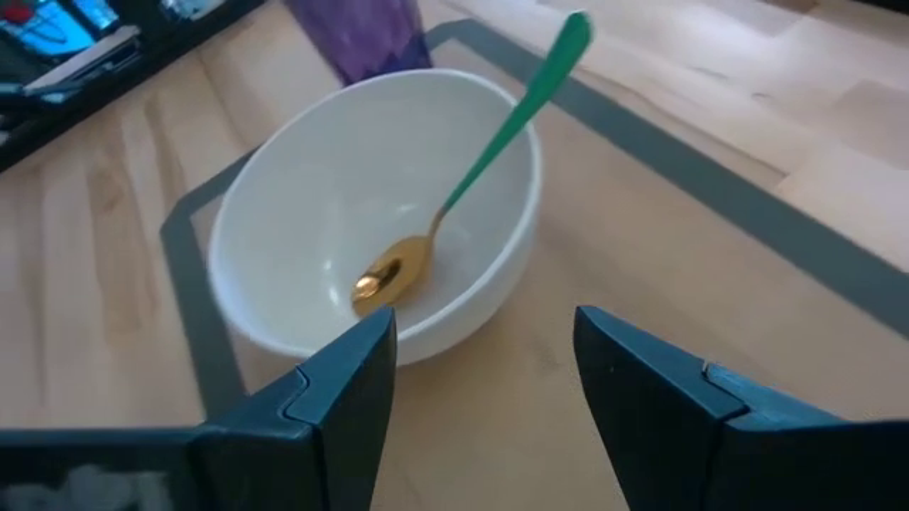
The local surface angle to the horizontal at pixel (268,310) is 69°.
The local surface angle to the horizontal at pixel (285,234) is 61°.
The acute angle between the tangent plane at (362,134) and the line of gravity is 34°.
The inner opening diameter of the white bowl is 14 cm.
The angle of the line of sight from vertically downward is 36°.
